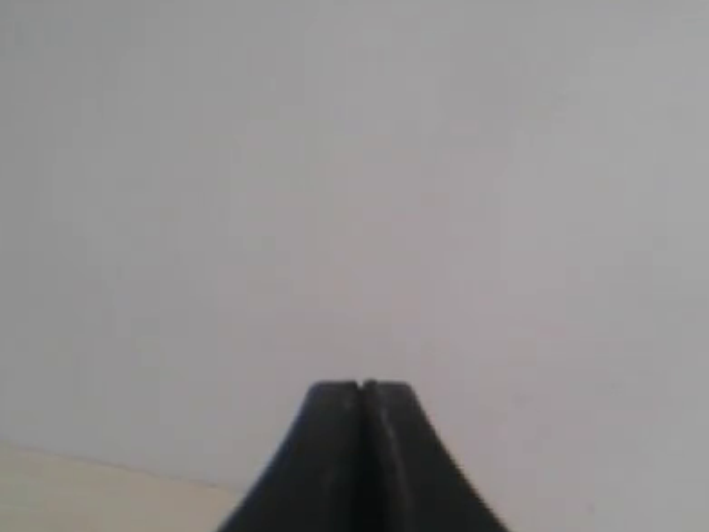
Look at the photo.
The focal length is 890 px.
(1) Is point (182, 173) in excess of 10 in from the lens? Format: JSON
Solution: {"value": true}
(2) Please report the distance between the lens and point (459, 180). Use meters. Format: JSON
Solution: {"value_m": 0.64}
